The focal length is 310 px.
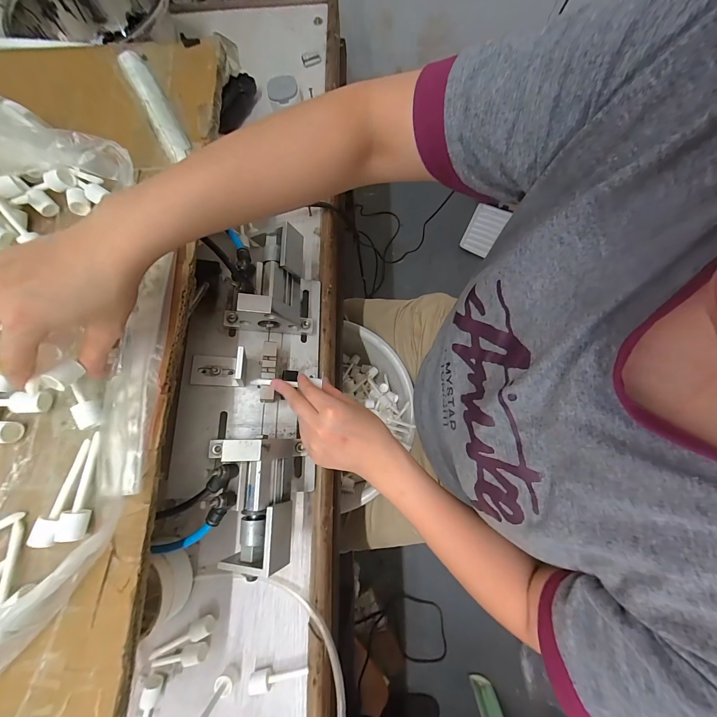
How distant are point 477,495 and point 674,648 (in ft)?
0.413

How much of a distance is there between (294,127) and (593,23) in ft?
0.579

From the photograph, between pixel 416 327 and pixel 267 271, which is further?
pixel 416 327

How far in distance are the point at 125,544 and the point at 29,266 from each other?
218 mm

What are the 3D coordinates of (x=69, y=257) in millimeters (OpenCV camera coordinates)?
(-187, -65, 200)

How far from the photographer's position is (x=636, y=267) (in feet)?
0.526

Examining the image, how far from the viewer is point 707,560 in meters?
0.136

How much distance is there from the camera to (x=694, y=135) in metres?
0.136

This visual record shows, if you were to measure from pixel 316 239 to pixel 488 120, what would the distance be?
0.333 metres

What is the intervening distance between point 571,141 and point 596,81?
0.081 feet

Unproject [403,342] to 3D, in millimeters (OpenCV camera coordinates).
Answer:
(88, -31, 597)

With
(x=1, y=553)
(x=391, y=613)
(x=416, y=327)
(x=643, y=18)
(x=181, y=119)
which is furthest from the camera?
(x=391, y=613)

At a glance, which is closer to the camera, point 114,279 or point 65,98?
point 114,279

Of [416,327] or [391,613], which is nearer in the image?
[416,327]

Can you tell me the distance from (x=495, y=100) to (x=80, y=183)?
1.319ft

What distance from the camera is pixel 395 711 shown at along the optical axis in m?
0.850

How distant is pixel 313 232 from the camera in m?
0.484

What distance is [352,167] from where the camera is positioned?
9.91 inches

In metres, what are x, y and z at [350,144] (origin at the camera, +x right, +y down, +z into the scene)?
(-0.006, -0.161, 0.233)

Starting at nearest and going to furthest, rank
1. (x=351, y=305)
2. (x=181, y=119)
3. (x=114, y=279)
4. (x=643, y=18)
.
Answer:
1. (x=643, y=18)
2. (x=114, y=279)
3. (x=181, y=119)
4. (x=351, y=305)

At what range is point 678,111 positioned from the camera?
0.457ft

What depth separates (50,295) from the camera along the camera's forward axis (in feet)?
0.653

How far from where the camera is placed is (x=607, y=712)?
0.609ft
